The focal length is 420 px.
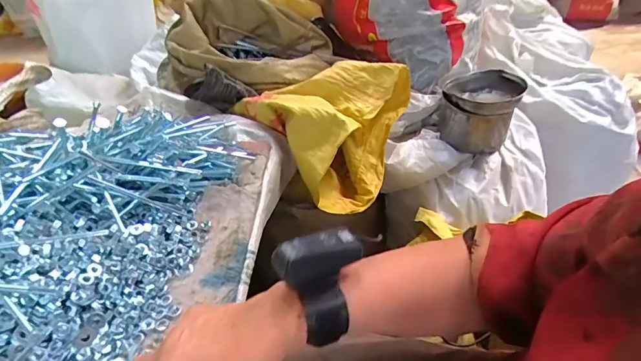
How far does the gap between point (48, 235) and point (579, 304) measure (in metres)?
0.470

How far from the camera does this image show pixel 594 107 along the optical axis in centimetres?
97.6

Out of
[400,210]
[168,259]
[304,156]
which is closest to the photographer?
[168,259]

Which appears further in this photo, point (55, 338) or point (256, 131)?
point (256, 131)

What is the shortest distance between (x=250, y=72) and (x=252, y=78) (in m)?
0.012

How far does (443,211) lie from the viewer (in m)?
0.785

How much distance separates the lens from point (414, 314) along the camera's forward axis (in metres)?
0.358

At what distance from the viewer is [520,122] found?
89.0cm

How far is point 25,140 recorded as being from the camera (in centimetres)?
58.2

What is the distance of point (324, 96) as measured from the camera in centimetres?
68.6

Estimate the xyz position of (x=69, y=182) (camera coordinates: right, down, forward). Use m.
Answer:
(-0.282, 0.002, 0.474)

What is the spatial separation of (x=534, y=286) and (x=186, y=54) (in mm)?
658

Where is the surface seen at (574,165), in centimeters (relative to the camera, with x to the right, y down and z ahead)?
(69.3, -4.1, 115.2)

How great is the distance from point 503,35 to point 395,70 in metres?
0.559

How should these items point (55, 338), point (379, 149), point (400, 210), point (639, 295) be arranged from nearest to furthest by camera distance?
point (639, 295), point (55, 338), point (379, 149), point (400, 210)

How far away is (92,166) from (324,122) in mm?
301

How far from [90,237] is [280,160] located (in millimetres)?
270

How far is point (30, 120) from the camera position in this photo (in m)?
0.743

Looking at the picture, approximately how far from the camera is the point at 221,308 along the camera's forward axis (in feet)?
1.155

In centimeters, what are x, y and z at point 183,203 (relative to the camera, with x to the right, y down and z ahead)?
(-17.6, 2.9, 54.2)

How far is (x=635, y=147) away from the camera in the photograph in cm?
99.7

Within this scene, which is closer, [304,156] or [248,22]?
[304,156]

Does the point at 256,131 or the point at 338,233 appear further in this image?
the point at 256,131
